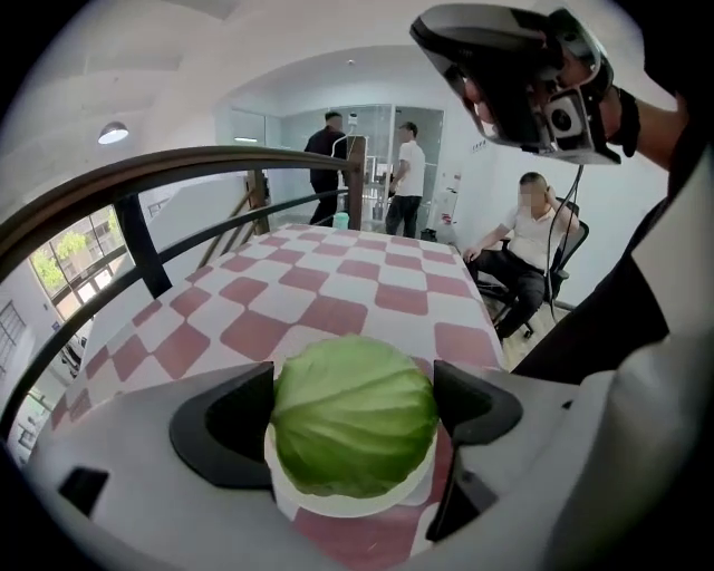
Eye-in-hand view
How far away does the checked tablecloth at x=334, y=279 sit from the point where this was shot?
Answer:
342 mm
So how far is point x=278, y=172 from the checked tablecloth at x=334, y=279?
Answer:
4524 mm
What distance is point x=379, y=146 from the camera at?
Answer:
2796 mm
